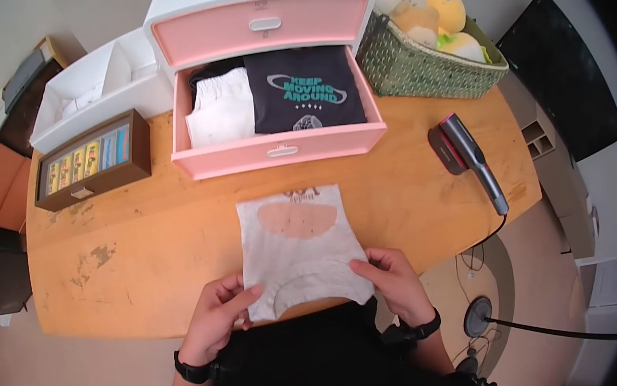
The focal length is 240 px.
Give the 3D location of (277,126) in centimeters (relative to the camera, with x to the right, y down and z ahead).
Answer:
(-4.5, -9.8, 34.4)

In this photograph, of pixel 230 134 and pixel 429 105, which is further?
pixel 429 105

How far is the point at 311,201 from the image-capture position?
1.308 ft

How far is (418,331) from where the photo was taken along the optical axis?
0.923 ft

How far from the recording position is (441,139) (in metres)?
0.449

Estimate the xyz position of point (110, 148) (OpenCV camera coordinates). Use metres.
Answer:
(-0.371, -0.090, 0.339)

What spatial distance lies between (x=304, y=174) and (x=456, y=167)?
0.330 m

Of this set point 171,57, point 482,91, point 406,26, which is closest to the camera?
point 171,57

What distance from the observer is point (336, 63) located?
0.393m

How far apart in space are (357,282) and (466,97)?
56.2 cm

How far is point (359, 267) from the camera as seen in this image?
1.031 ft

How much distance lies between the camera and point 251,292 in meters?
0.274

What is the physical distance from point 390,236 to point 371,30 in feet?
1.332

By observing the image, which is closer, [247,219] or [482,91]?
[247,219]

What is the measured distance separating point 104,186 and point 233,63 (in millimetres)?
330

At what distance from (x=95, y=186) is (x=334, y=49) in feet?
1.674

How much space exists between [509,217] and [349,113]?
55.3 centimetres

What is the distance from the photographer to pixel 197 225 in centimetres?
37.1

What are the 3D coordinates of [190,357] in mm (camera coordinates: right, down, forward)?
(-148, 215, 234)

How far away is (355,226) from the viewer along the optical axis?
1.346 ft

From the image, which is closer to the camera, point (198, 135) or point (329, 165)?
point (198, 135)

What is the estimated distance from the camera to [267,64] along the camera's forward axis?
361 mm

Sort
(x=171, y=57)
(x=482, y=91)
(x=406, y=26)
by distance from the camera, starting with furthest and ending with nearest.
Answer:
1. (x=482, y=91)
2. (x=406, y=26)
3. (x=171, y=57)
